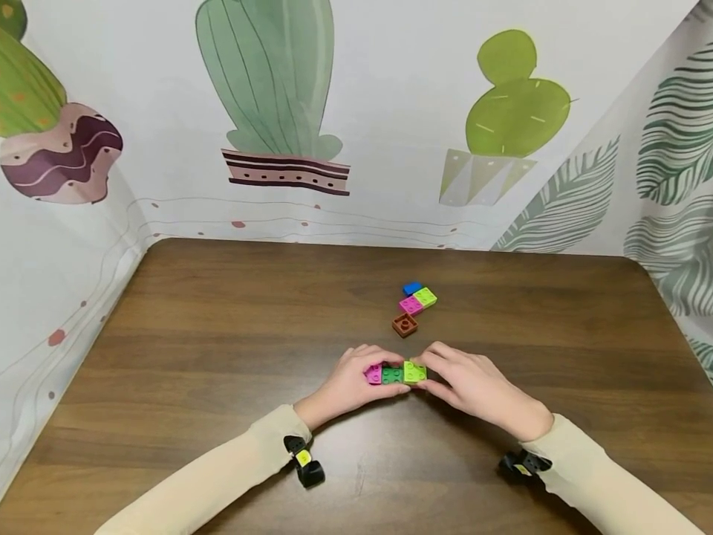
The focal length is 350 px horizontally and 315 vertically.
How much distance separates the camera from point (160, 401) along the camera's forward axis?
53.2cm

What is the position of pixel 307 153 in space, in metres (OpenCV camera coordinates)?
(-0.071, -0.184, 0.510)

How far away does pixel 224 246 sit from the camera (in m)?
0.731

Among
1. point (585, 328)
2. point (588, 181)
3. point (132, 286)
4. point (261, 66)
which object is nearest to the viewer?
point (261, 66)

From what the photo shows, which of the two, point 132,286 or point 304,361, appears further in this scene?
point 132,286

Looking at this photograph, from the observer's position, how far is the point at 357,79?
1.307ft

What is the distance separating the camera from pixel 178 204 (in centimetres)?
64.3

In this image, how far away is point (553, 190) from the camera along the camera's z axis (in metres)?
0.544

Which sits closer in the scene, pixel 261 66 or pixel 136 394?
pixel 261 66

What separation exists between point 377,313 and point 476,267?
234 millimetres

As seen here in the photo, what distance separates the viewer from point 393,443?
486 millimetres

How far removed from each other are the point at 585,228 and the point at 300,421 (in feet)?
1.964

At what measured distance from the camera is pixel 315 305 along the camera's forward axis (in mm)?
635

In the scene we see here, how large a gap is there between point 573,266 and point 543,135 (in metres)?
0.368

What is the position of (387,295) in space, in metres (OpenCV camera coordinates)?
(0.058, 0.059, 0.649)

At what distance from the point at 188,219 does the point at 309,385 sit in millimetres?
418

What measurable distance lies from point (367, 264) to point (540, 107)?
40.7cm

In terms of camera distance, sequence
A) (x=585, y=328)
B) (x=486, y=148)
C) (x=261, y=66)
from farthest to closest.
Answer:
(x=585, y=328)
(x=486, y=148)
(x=261, y=66)

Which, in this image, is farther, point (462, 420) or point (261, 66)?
point (462, 420)

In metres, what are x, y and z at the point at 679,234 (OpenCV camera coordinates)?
(0.531, -0.060, 0.553)

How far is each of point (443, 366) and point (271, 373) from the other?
27.4cm

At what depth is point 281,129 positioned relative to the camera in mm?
472

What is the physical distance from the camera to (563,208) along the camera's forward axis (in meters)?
0.583
